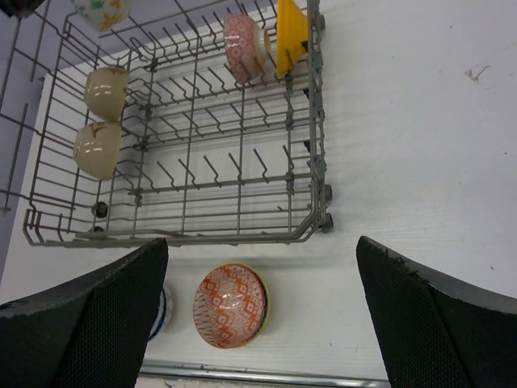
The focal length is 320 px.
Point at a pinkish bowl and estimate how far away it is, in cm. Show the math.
Pixel: (243, 36)
Opposite edges: (225, 50), (270, 44)
Span in pixels = √((270 − 225)² + (50 − 44)²) = 45 px
Physical span ≈ 7.6 cm
Distance = focal length × physical span ÷ span in pixels = 320 × 7.6 ÷ 45 = 54.0 cm
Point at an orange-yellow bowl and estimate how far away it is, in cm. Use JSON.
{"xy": [289, 32], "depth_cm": 46.7}
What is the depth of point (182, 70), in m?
0.671
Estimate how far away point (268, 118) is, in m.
0.576
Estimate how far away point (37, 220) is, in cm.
54.2
